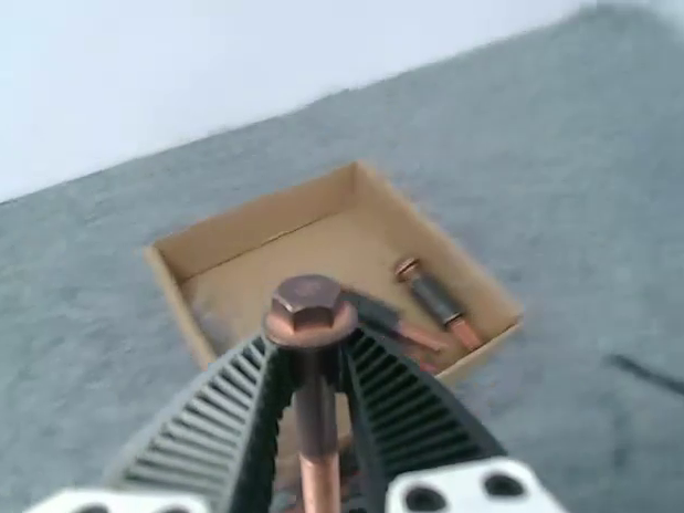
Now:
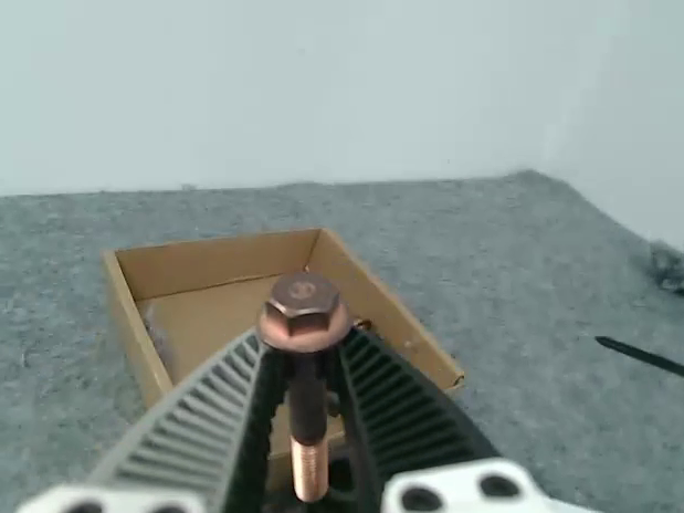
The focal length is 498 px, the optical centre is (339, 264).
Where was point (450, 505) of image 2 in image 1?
on the gripper
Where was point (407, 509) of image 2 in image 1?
on the gripper
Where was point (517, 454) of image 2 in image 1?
[593, 389]
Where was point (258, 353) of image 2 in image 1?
on the gripper
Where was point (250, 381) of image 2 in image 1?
on the gripper
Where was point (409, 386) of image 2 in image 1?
on the gripper
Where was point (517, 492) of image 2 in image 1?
on the gripper
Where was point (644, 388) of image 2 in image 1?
out of view
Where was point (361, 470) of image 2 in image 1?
on the gripper
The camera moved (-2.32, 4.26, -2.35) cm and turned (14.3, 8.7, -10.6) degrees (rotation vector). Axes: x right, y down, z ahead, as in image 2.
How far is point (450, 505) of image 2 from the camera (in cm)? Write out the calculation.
Same point in image 1: it moves with the camera, so can't triangulate
Estimated depth ≈ 7.3 cm
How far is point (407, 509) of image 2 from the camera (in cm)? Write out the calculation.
Same point in image 1: it moves with the camera, so can't triangulate
Estimated depth ≈ 7.5 cm
